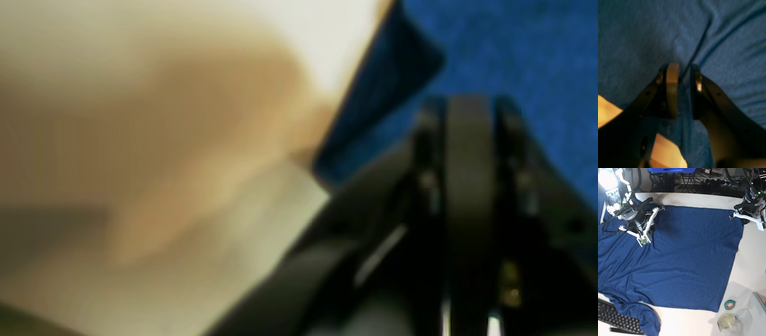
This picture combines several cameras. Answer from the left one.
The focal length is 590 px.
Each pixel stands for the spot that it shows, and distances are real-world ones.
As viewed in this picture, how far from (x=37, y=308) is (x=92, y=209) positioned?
0.031 m

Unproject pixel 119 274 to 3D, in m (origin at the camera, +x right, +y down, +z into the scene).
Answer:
(-0.047, 0.030, 0.185)

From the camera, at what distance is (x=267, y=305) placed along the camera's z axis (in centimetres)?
7.5

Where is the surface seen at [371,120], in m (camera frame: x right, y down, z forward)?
(0.021, -0.014, 0.172)

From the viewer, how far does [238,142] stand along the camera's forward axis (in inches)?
7.07

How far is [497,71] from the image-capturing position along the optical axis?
167 mm

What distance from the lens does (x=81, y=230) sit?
187 mm

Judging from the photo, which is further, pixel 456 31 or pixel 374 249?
pixel 456 31

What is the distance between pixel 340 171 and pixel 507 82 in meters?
0.055

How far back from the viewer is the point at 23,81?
190mm

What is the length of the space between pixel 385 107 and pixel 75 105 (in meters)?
0.086

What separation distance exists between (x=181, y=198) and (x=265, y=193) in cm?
2.3

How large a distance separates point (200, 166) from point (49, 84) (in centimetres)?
4.7

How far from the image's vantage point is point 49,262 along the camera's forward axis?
188mm

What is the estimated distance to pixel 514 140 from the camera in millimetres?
99

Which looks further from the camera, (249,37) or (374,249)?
(249,37)

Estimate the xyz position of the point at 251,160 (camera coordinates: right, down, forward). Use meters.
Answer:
(-0.012, -0.002, 0.179)

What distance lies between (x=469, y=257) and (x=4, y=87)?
148mm

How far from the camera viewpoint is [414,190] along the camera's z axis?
3.70 inches

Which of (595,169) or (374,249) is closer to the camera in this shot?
(374,249)

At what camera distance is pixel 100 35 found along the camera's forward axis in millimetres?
187
